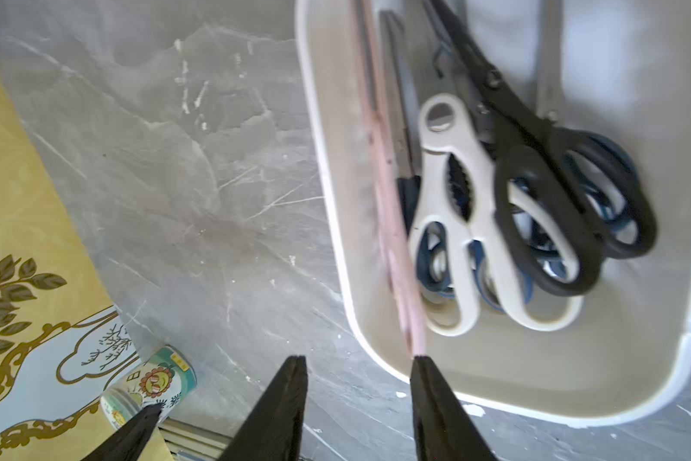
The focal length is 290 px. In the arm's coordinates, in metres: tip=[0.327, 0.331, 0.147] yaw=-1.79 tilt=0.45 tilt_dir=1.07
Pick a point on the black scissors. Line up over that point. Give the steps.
Black scissors: at (535, 147)
Spot straight below the gripper: (417, 245)
Error right in the picture ~ 0.051 m
Error up in the picture ~ 0.057 m
Picture right, in the arm's axes = (cos(yaw), sin(yaw)) = (cos(-1.79), sin(-1.79)) = (-0.217, -0.976)
Picture up, in the arm's axes = (-sin(yaw), cos(yaw)) = (0.976, -0.217)
Move = error right * picture right + error up * picture up = 0.051 * (-0.217, -0.976) + 0.057 * (0.976, -0.217) = (0.045, -0.062) m
Target = tip + move = (0.327, 0.331) + (0.045, -0.062) = (0.372, 0.269) m
Length of the move = sqrt(0.045**2 + (-0.062)**2) = 0.077 m
Lined up before moving (within 0.02 m)? 0.077 >= 0.02, so no
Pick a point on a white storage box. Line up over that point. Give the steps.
White storage box: at (659, 7)
Spot straight below the gripper: (417, 245)
Error right in the picture ~ 0.095 m
Error up in the picture ~ 0.117 m
Picture right, in the arm's axes = (cos(yaw), sin(yaw)) = (cos(-1.79), sin(-1.79)) = (-0.217, -0.976)
Picture up, in the arm's axes = (-sin(yaw), cos(yaw)) = (0.976, -0.217)
Move = error right * picture right + error up * picture up = 0.095 * (-0.217, -0.976) + 0.117 * (0.976, -0.217) = (0.094, -0.118) m
Target = tip + move = (0.327, 0.331) + (0.094, -0.118) = (0.421, 0.213) m
Length of the move = sqrt(0.094**2 + (-0.118)**2) = 0.151 m
Lined up before moving (within 0.02 m)? 0.151 >= 0.02, so no
